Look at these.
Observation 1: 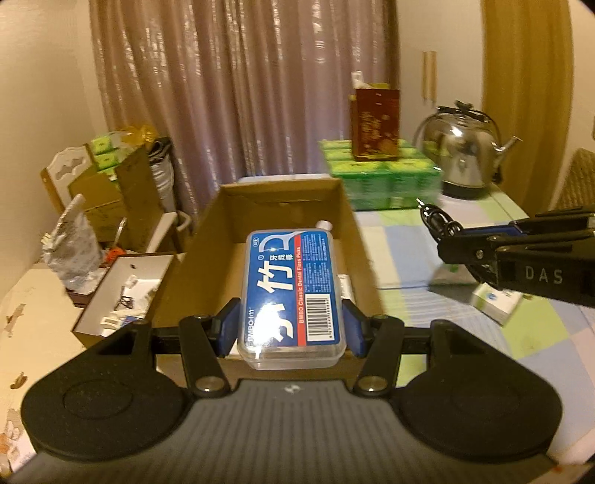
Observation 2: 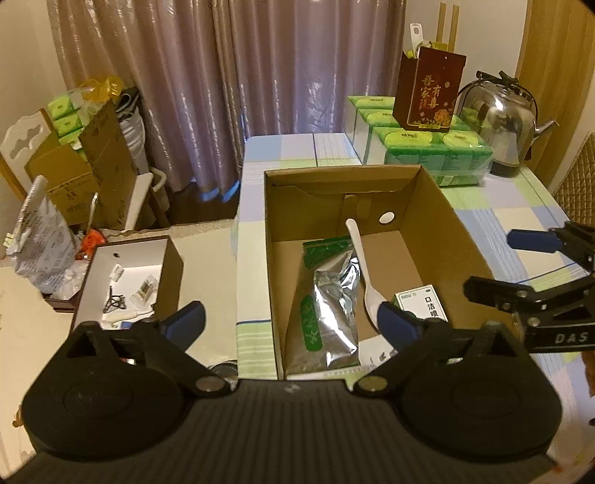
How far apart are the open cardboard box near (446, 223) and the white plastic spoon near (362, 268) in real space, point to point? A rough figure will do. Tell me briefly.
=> Roughly 12 cm.
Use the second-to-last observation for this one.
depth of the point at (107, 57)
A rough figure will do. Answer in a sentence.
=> It's about 111 cm away.
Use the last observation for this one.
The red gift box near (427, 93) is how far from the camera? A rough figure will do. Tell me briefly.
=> About 40 cm from the camera.
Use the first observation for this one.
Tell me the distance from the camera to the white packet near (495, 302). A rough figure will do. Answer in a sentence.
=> That's 35 cm.
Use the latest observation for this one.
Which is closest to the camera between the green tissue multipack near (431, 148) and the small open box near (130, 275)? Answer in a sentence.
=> The green tissue multipack is closer to the camera.
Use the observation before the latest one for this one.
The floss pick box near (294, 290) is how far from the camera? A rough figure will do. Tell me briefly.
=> About 15 cm.
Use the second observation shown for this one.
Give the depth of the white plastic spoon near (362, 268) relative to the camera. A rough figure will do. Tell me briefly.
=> 35 cm from the camera.
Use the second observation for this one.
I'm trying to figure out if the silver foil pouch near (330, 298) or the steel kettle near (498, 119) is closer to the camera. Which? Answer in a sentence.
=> The silver foil pouch is in front.
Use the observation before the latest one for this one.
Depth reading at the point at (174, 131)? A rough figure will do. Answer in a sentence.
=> Its depth is about 145 cm.
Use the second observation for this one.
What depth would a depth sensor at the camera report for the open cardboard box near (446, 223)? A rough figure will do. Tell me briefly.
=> Maybe 30 cm.
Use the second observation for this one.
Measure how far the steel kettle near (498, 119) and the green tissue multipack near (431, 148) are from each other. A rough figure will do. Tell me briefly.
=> Looks like 28 cm.
